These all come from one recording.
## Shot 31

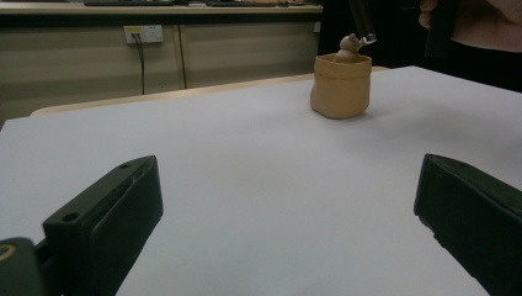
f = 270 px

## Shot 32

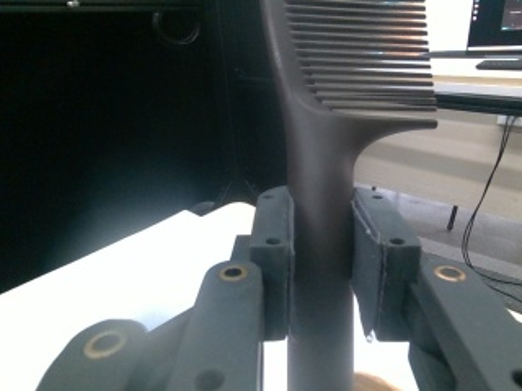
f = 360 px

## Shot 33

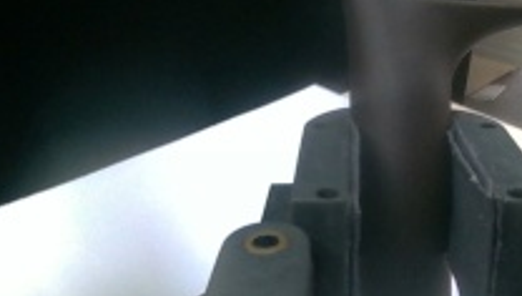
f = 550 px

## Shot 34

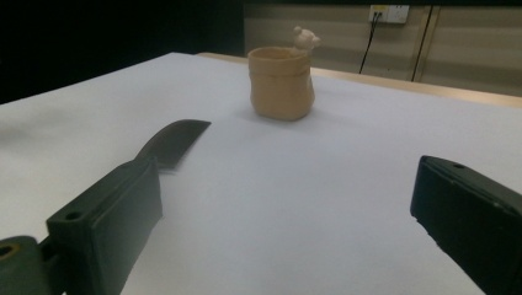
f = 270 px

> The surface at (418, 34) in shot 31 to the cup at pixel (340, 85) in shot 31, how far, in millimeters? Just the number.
886
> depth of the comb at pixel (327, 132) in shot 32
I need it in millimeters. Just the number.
81
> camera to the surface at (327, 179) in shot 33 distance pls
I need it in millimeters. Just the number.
80
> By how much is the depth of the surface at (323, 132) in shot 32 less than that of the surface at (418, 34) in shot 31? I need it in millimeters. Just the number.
921
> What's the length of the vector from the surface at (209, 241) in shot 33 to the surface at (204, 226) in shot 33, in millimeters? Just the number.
19
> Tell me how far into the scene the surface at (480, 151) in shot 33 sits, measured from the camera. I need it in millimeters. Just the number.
84
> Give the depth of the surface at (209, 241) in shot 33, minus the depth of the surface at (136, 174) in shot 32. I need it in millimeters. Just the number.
-964
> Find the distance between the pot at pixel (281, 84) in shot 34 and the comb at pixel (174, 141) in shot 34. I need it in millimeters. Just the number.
142
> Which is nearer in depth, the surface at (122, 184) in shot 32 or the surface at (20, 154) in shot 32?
surface at (20, 154) in shot 32
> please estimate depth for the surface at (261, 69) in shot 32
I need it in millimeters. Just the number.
1326
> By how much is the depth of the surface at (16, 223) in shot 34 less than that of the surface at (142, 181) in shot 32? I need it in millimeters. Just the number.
1158
